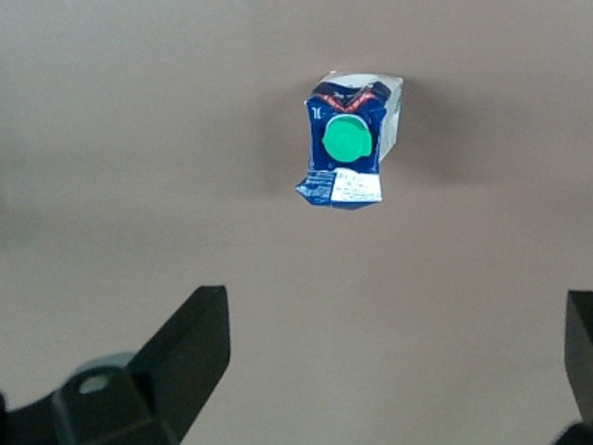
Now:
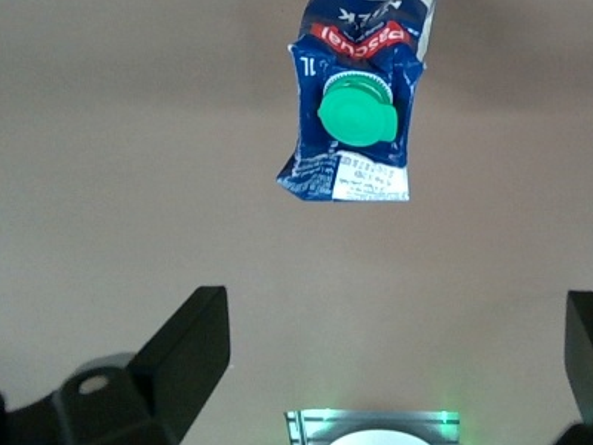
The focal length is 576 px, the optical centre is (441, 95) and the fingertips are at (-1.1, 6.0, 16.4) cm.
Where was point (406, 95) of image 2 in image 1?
[377, 128]
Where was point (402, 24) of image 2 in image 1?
[374, 93]
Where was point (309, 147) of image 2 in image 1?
[316, 165]
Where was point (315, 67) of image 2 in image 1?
[320, 113]
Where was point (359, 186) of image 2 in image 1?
[349, 191]
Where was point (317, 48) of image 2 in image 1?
[322, 103]
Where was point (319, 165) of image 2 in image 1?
[323, 179]
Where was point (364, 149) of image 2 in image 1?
[351, 163]
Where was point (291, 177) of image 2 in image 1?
[305, 184]
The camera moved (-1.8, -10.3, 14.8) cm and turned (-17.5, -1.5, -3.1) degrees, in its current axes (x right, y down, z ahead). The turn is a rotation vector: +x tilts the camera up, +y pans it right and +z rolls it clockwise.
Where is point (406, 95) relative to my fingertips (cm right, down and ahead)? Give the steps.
Match in image 1: (377, 128)
Lens distortion: small
Without the rotation = (377, 128) rotated by (17.5, 1.5, 3.1) degrees = (394, -54)
Disparity in y = -54 - 95 = -149 px
Pixels from centre = -54 - 95 = -149 px
Depth = (focal length × move down - pixels from centre × move ahead) / disparity = (576 × (-10.3) - (-149) × 14.8) / (-149) = (-5932.8 - (-2205.2)) / (-149) = -3727.6 / (-149) = 25.0 cm
Right of the camera = (x - centre x) × depth / focal length = (406 - 441) × 25.0 / 576 = -1.5 cm
Down from the camera = (y - centre y) × depth / focal length = (95 - 95) × 25.0 / 576 = 0.0 cm
From the fingertips = (right, down, depth) - fingertips = (-1.5, 0.0, 25.0) - (-1.1, 6.0, 16.4) = (-0.4, -6.0, 8.6) cm
Between the fingers? no
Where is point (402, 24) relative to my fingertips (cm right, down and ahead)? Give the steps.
Match in image 1: (374, 93)
Lens distortion: small
Without the rotation = (374, 93) rotated by (17.5, 1.5, 3.1) degrees = (392, -92)
Disparity in y = -92 - 24 = -116 px
Pixels from centre = -92 - 95 = -187 px
Depth = (focal length × move down - pixels from centre × move ahead) / disparity = (576 × (-10.3) - (-187) × 14.8) / (-116) = (-5932.8 - (-2767.6)) / (-116) = -3165.2 / (-116) = 27.3 cm
Right of the camera = (x - centre x) × depth / focal length = (402 - 441) × 27.3 / 576 = -1.8 cm
Down from the camera = (y - centre y) × depth / focal length = (24 - 95) × 27.3 / 576 = -3.4 cm
From the fingertips = (right, down, depth) - fingertips = (-1.8, -3.4, 27.3) - (-1.1, 6.0, 16.4) = (-0.7, -9.4, 10.9) cm
Between the fingers? no
